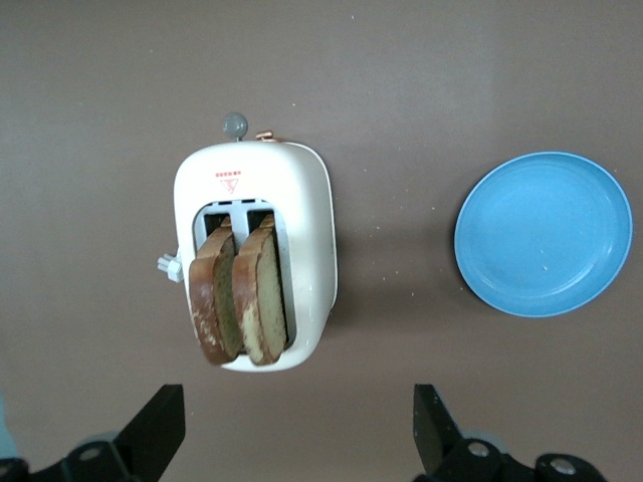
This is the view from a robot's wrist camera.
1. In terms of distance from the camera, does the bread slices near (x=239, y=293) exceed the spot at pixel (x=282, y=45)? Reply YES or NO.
NO
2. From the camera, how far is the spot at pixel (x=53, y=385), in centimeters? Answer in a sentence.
In camera coordinates, the spot at pixel (x=53, y=385) has a depth of 61.2cm.
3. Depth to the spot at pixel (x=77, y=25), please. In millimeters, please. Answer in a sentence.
The spot at pixel (x=77, y=25) lies at roughly 491mm from the camera.
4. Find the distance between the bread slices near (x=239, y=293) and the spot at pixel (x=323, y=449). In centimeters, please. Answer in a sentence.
A straight line from the bread slices near (x=239, y=293) to the spot at pixel (x=323, y=449) would be 39.5cm long.
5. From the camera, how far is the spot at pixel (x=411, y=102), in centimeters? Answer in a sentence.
From the viewpoint of this photo, the spot at pixel (x=411, y=102) is 46.4cm away.
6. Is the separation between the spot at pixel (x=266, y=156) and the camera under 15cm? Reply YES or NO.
NO
